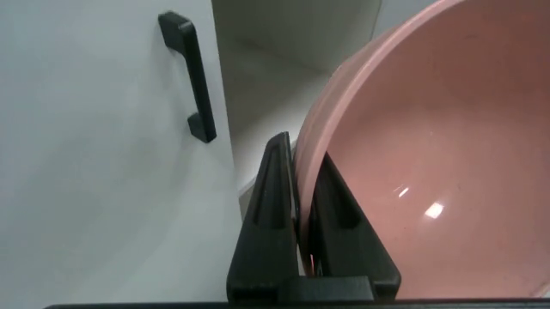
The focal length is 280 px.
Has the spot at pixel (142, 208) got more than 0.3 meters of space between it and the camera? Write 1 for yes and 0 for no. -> 0
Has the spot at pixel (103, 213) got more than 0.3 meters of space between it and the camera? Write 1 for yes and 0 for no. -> 0
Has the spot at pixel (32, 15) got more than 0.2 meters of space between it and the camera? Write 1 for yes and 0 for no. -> 0
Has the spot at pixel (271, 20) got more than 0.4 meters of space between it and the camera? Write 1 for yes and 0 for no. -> 1
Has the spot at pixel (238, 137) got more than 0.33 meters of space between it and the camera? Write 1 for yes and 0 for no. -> 1
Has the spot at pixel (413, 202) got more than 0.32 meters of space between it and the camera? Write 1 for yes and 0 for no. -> 0
